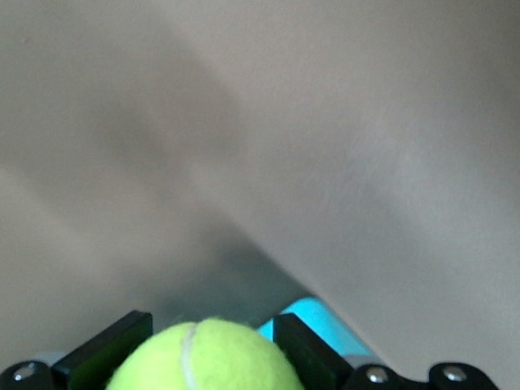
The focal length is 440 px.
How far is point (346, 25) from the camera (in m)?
0.205
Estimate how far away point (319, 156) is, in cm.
22.6
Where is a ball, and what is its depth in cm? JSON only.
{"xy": [201, 381], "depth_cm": 9.9}
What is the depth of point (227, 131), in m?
0.217
